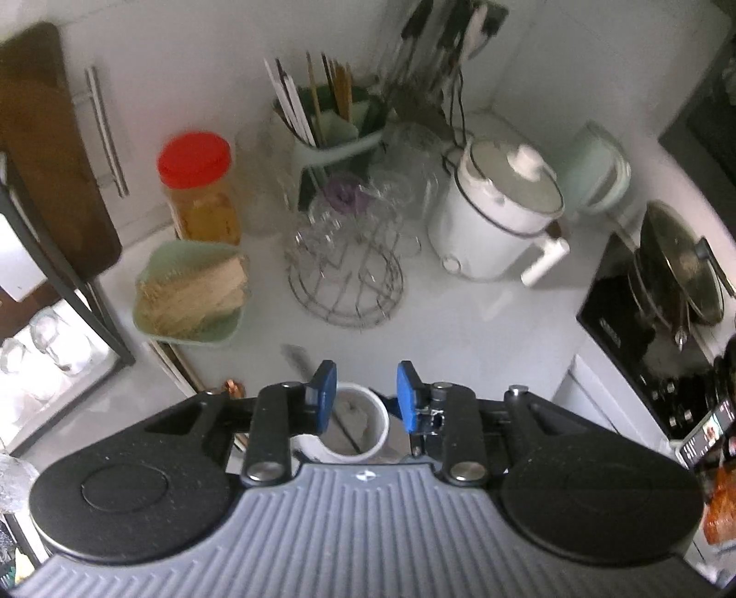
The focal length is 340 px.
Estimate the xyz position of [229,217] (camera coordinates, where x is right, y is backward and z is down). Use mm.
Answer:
(-187, -439, -99)

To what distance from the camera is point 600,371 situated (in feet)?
1.779

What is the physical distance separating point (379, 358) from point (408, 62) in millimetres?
480

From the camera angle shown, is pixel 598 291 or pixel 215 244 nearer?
pixel 215 244

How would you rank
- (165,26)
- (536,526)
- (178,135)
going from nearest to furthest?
(536,526), (165,26), (178,135)

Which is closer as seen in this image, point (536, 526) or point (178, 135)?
point (536, 526)

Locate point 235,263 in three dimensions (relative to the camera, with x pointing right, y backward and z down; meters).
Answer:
(-0.146, -0.366, -0.029)

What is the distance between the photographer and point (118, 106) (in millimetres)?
267

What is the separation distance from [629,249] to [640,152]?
11.44 inches

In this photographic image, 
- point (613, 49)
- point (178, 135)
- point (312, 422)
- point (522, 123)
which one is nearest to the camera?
point (312, 422)

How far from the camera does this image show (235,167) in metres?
0.399

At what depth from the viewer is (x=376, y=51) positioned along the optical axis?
0.482 meters

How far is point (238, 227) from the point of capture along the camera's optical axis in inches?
18.67

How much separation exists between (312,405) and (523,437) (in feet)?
0.199

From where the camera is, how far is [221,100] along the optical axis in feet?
1.222

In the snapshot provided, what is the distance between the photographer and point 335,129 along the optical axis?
463mm

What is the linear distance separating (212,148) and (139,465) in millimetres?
389

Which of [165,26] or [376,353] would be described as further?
[376,353]

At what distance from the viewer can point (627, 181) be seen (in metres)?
0.552

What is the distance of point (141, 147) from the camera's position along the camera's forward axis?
1.101ft

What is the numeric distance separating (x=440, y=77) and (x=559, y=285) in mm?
464

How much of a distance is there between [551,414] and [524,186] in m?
0.430

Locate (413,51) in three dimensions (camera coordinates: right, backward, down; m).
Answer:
(0.080, -0.473, -0.397)
